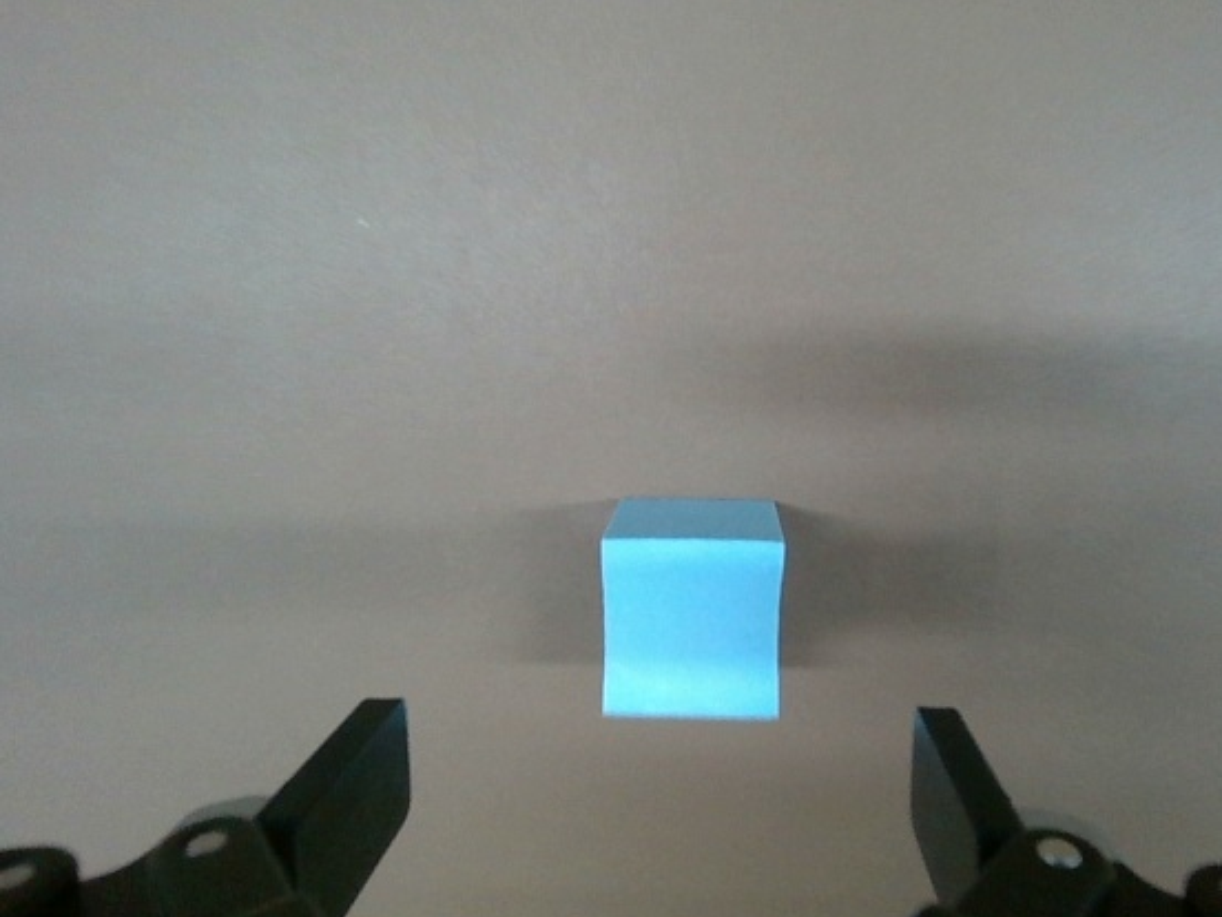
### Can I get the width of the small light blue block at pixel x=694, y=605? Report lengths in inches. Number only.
2.2

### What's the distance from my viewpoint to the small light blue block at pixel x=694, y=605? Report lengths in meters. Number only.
0.274

